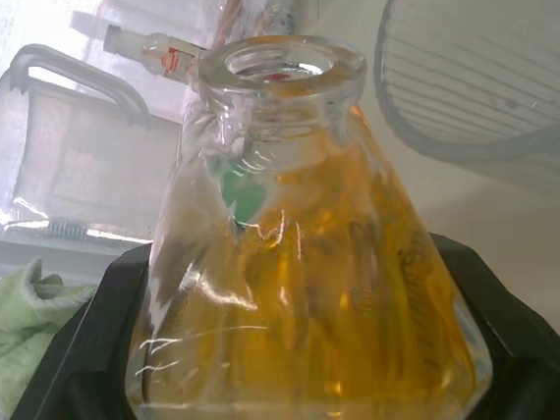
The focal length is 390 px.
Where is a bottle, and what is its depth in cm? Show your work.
Pixel: (168, 56)
Edges: (146, 68), (158, 33)
Span in the image = √((158 - 146)² + (68 - 33)²) = 37 px
Actual span ≈ 3.2 cm
Depth = focal length · actual span / span in the image = 390 · 3.2 / 37 = 33.7 cm
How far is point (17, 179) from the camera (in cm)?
34.3
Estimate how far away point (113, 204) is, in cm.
37.5
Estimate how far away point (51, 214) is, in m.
0.363
